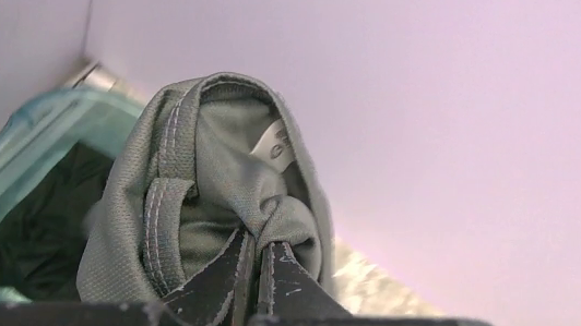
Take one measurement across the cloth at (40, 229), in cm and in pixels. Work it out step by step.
Actual size ≈ 14.7 cm
Endpoints: (24, 295), (57, 164)
Size in pixels = √((57 - 24)² + (295 - 164)²) = 135 px
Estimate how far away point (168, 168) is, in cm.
13.8
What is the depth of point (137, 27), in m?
0.49
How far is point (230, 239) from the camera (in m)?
0.12
